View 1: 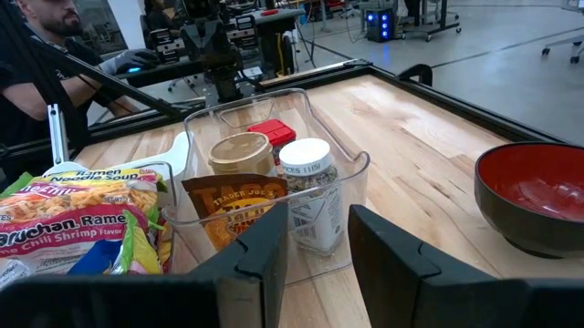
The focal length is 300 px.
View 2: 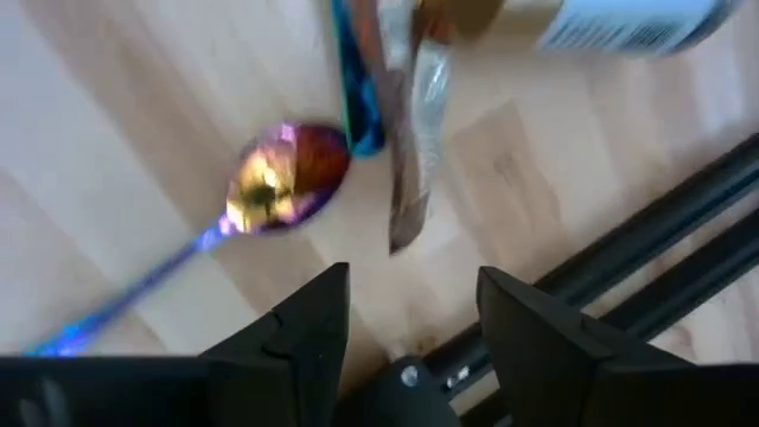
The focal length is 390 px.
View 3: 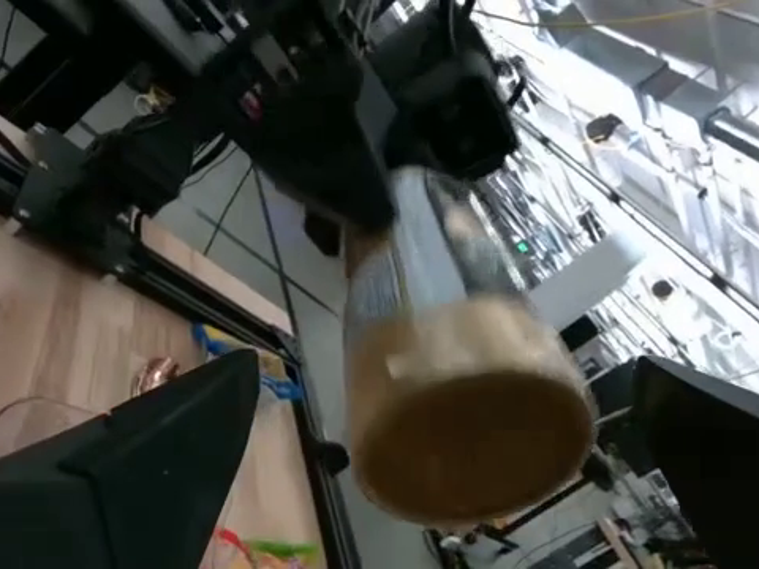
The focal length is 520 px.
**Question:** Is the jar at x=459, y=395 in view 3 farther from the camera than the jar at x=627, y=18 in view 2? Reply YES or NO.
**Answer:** NO.

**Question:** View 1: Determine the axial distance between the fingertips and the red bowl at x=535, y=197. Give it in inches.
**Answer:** 5.6 in.

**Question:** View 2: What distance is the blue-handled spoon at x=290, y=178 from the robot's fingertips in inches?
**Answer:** 3.8 in.

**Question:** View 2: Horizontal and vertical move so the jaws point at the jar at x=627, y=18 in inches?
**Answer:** Right by 3.6 in; up by 3.0 in.

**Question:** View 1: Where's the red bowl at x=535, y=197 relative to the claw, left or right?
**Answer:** Right.

